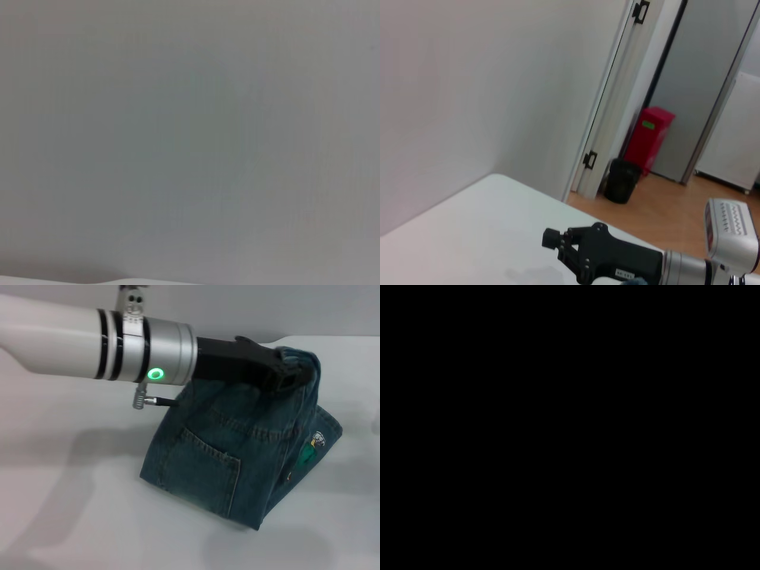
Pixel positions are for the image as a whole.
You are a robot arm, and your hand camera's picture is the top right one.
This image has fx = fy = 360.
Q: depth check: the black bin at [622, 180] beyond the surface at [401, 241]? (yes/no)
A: Yes.
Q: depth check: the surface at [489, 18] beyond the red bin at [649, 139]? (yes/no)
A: No.
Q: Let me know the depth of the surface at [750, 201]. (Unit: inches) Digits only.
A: 121.8
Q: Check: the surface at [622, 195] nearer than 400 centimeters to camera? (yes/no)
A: Yes.
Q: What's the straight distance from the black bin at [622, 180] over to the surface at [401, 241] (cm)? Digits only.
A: 194.8
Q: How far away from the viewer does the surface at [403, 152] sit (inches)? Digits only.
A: 18.9
